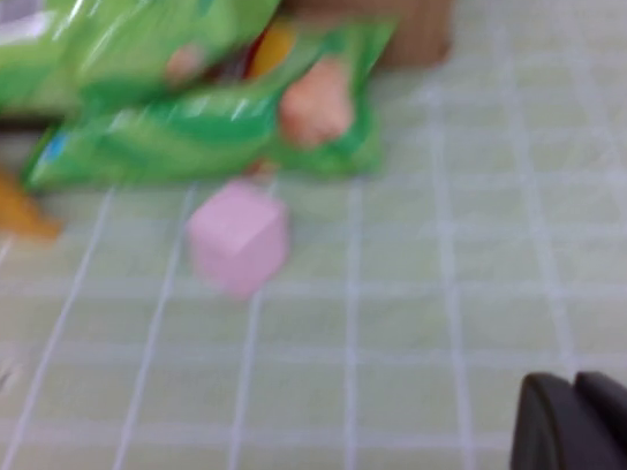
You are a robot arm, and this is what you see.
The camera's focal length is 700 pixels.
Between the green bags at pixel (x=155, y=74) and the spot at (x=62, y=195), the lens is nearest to the green bags at pixel (x=155, y=74).
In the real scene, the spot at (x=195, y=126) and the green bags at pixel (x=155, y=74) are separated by 41 mm, point to point.
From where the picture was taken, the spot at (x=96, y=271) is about 365 mm away.
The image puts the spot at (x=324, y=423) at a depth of 297 mm.
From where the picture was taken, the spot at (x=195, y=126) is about 374 mm away.
